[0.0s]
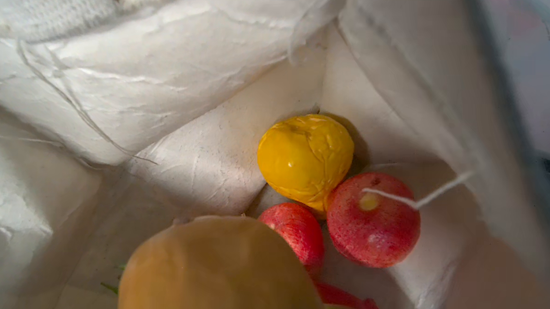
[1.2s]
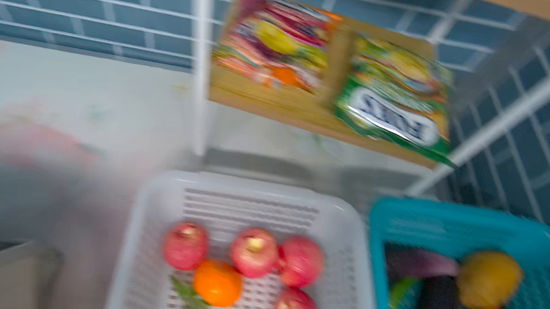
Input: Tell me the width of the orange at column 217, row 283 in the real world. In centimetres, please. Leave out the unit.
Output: 5.8
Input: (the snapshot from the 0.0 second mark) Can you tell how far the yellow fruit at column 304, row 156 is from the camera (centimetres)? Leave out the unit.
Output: 21.8
